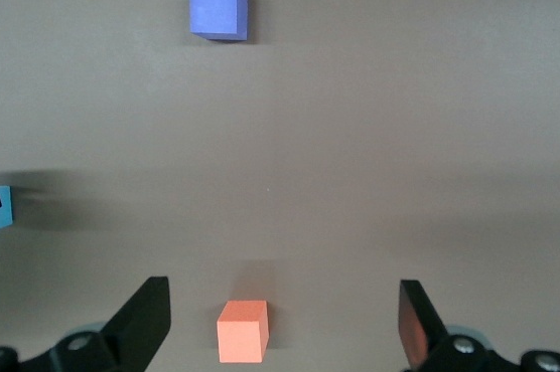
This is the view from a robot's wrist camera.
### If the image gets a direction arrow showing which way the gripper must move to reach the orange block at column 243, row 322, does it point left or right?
Left

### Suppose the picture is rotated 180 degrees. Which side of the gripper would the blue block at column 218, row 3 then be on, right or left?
Right

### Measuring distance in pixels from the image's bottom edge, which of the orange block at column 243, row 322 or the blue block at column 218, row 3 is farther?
The blue block

